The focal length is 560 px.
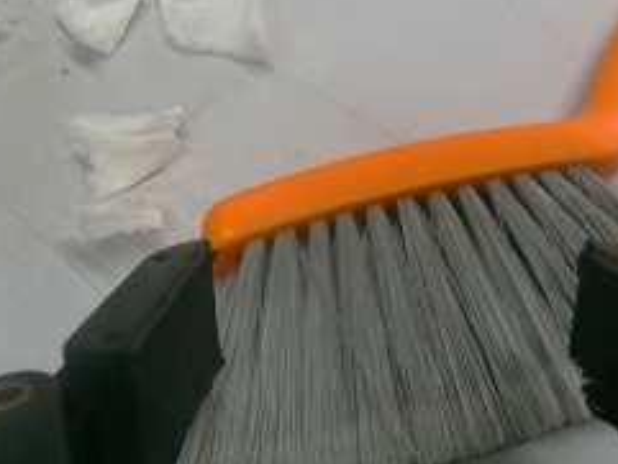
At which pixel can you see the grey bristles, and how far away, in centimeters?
(403,337), 11.1 centimeters

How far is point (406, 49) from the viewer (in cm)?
19.3

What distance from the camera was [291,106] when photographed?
0.597 ft

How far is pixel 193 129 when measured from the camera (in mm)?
178

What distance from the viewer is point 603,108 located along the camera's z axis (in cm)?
15.9

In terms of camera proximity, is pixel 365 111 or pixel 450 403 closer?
pixel 450 403

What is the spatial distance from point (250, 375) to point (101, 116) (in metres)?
0.110

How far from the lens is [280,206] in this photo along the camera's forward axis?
0.136 metres

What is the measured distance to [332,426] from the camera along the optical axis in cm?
10.1

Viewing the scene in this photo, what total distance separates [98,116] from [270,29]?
67 mm

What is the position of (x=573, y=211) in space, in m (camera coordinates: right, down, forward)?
(0.065, -0.005, 0.133)

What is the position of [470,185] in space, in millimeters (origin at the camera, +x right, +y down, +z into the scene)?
(42, -12, 142)

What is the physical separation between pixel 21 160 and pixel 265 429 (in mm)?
123

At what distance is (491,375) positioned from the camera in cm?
10.5

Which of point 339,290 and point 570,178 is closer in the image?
point 339,290

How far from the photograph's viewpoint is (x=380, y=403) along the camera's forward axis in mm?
103

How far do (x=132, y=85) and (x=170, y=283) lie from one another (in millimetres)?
127

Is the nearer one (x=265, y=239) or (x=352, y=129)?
(x=265, y=239)
